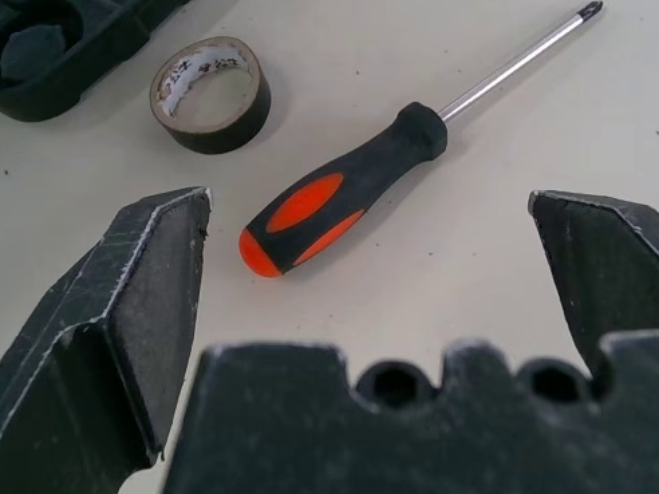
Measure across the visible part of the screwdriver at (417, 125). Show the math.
True span ≈ 2.3 cm
Edges: (404, 107), (440, 155)
Span in the image = √((440 − 404)² + (155 − 107)²) = 60 px
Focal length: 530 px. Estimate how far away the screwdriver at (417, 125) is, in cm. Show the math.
Depth = focal length × true span ÷ span in the image = 530 × 2.3 ÷ 60 = 20.3 cm
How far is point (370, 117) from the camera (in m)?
0.233
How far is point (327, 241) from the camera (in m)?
0.192
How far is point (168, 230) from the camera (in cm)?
7.8
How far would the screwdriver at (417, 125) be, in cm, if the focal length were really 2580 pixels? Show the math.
Depth = focal length × true span ÷ span in the image = 2580 × 2.3 ÷ 60 = 98.9 cm
